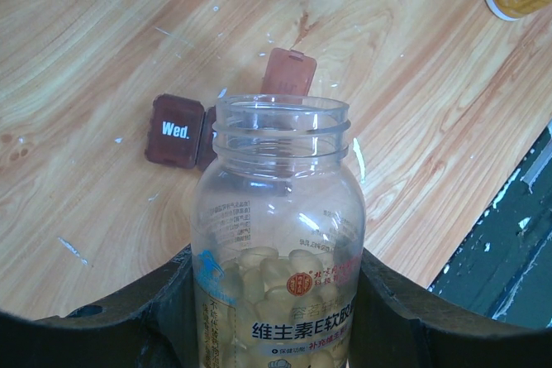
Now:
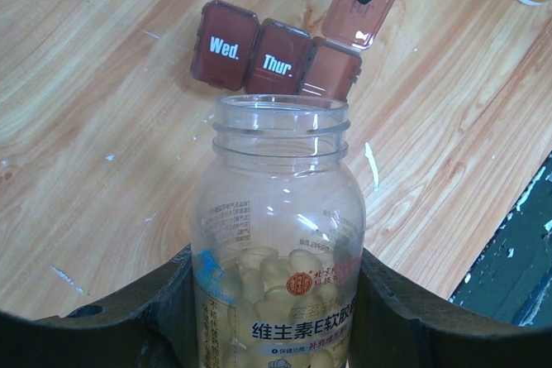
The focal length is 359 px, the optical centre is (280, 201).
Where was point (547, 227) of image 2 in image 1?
[521, 225]
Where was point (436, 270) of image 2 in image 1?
[417, 260]
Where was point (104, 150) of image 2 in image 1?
[113, 133]
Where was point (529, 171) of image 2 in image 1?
[505, 172]
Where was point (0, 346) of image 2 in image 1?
on the gripper
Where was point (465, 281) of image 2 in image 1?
[444, 272]
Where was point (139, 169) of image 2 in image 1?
[144, 152]
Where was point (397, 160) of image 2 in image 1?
[383, 155]
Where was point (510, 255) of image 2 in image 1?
[486, 249]
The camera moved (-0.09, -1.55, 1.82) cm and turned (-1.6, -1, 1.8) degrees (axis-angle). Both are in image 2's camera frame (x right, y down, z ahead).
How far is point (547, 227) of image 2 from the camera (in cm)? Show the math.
Match in image 1: (521, 225)
Lens distortion: small
With the camera's turn undone = (521, 225) rotated by (1.6, 1, -1.8) degrees = (530, 207)
Shift in y = 207 - 227 = -20 px
Pixels from centre = 207 - 201 = 6 px
Depth = (focal length × move down - pixels from centre × move ahead) / shift = (359 × (-1.55) - 6 × 1.82) / (-20) = (-556.45 - 10.92) / (-20) = -567.37 / (-20) = 28.4 cm
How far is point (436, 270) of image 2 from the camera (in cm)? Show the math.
Match in image 1: (417, 260)
Lens distortion: small
With the camera's turn undone = (417, 260) rotated by (1.6, 1, -1.8) degrees = (425, 246)
Shift in y = 246 - 270 = -24 px
Pixels from centre = 246 - 201 = 45 px
Depth = (focal length × move down - pixels from centre × move ahead) / shift = (359 × (-1.55) - 45 × 1.82) / (-24) = (-556.45 - 81.9) / (-24) = -638.35 / (-24) = 26.6 cm
